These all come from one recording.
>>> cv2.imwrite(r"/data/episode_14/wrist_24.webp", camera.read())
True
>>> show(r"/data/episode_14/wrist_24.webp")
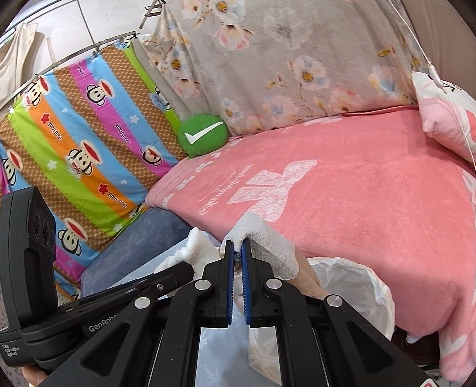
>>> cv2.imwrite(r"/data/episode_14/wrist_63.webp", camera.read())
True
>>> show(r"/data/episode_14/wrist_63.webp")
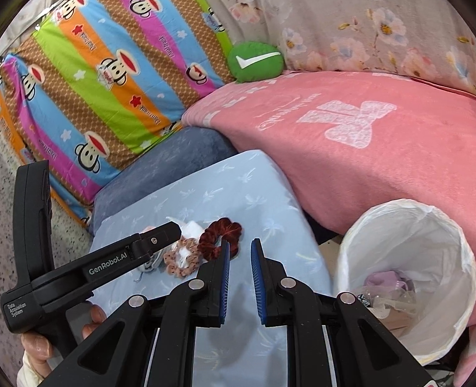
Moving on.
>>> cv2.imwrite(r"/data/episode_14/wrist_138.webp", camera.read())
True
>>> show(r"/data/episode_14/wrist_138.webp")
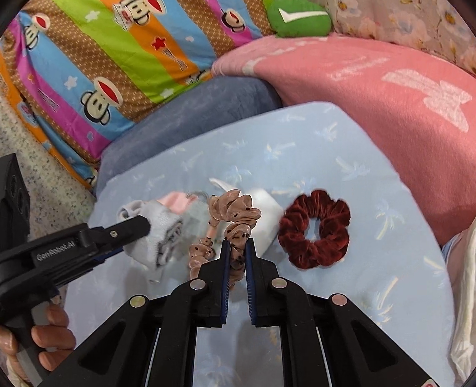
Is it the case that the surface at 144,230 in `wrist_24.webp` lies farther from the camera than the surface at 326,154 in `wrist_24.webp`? yep
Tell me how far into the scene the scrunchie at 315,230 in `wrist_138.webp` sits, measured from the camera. The camera is 195 mm from the scrunchie at 315,230 in `wrist_138.webp`.
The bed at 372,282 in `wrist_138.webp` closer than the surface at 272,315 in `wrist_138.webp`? nope
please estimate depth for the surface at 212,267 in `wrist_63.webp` Somewhere near 96 mm.
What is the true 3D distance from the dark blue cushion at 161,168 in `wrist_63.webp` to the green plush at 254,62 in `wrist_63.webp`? About 845 mm.
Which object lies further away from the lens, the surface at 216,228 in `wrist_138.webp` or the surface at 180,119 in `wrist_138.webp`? Farther: the surface at 180,119 in `wrist_138.webp`
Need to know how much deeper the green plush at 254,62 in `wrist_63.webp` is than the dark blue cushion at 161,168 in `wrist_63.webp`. 233 mm behind.
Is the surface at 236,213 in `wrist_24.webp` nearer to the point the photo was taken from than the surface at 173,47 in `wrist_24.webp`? yep
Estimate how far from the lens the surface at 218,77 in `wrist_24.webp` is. That's 967 mm.
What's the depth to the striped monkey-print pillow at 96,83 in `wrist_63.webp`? 647 mm from the camera.
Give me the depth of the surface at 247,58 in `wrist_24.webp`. Roughly 785 mm from the viewpoint.
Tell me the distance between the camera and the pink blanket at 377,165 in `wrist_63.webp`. About 274 mm from the camera.
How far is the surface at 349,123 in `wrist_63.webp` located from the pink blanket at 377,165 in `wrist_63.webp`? 162 mm
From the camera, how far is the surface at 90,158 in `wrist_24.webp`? Estimated at 860 mm.
